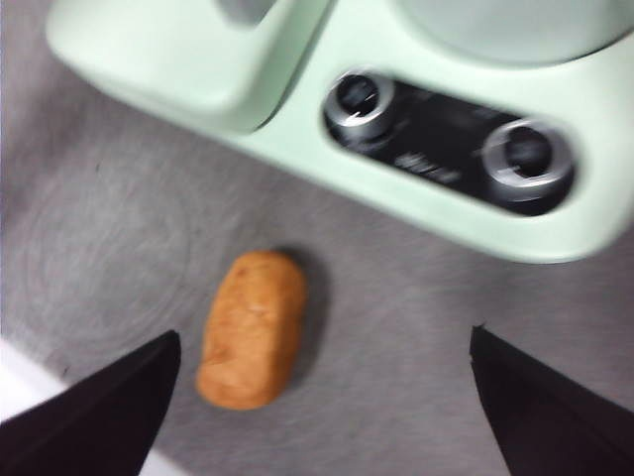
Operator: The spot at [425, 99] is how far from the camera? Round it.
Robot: Approximately 24 centimeters.
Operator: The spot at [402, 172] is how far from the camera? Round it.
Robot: Approximately 23 centimeters.
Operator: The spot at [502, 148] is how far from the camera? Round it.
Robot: Approximately 21 centimeters.
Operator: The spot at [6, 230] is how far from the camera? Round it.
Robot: Approximately 37 centimeters.
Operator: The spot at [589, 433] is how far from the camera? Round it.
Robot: Approximately 7 centimeters.
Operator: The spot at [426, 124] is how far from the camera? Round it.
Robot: Approximately 23 centimeters.
